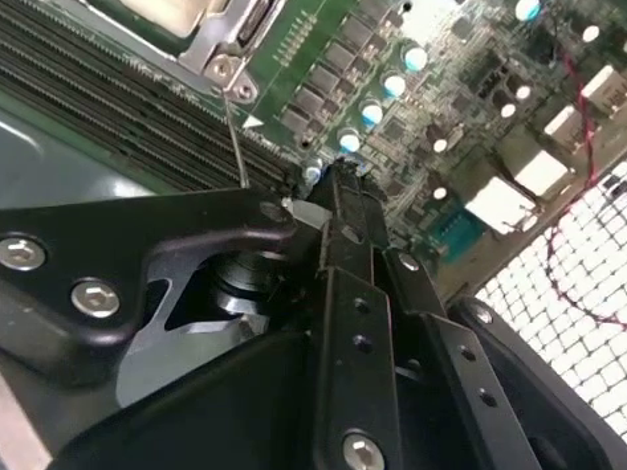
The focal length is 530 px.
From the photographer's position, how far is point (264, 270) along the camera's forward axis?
4.29 inches

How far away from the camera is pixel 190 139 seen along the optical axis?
21.7 centimetres

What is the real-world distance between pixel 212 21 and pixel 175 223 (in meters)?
0.119

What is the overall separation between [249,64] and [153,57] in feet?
0.121

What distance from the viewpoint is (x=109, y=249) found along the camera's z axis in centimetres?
7.9

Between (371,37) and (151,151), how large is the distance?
101 mm

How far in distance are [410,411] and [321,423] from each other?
24 mm

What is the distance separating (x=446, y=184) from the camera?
0.221 meters

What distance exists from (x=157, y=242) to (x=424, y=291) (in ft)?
0.190

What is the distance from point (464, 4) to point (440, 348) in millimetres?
143

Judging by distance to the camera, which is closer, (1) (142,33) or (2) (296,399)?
(2) (296,399)

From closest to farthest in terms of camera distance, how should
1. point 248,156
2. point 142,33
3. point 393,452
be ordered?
point 393,452 < point 142,33 < point 248,156

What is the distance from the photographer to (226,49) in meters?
0.193

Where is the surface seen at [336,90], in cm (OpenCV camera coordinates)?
(0.9, -5.6, 20.4)

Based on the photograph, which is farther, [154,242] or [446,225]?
[446,225]

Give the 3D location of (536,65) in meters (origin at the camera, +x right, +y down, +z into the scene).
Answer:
(0.084, -0.064, 0.197)

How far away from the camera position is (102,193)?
0.727 feet

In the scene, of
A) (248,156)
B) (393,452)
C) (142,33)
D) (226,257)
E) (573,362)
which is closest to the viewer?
(393,452)

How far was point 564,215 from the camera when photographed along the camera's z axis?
7.58 inches

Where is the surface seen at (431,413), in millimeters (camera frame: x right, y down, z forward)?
(19, 29, 85)

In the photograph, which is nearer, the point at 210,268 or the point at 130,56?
the point at 210,268

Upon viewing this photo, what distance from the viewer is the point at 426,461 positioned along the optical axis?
2.94 inches

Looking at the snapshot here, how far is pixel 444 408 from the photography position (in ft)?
0.269
